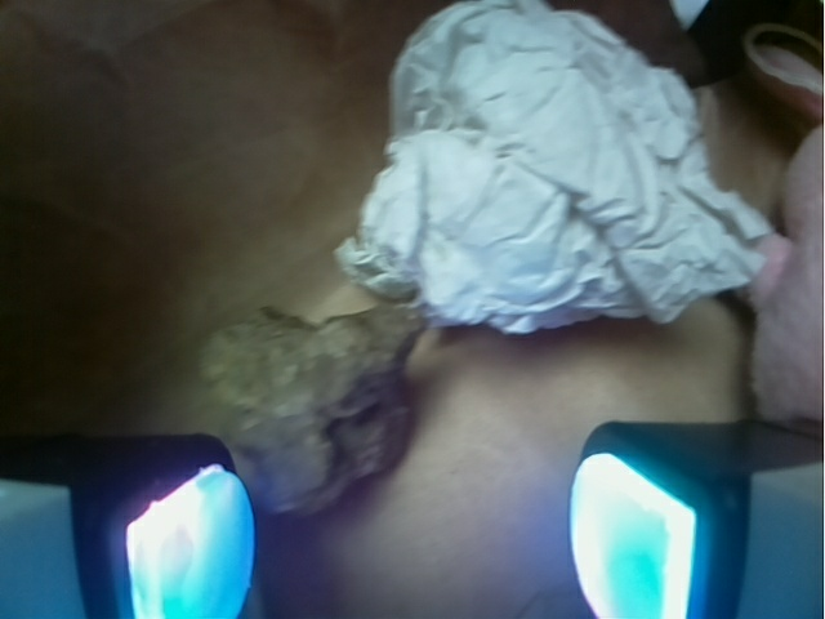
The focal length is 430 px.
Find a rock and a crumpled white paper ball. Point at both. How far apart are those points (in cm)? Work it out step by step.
Rock: at (315, 401), depth ≈ 5.9 cm
Crumpled white paper ball: at (556, 179), depth ≈ 4.9 cm
Gap in the image plane ≈ 4.1 cm
Depth gap = 5.9 − 4.9 = 1.0 cm
Straight-line distance = √(gap in the image plane² + depth gap²) = √(4.1² + 1.0²) = 4.2 cm
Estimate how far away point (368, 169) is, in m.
0.09
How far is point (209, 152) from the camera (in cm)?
7.8
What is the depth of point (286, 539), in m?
0.08
